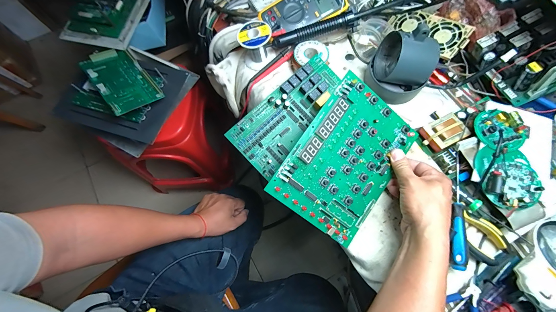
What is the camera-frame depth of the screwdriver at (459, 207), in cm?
35.2
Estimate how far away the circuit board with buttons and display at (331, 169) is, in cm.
35.1
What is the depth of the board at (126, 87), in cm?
60.1
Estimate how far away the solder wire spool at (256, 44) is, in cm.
46.7
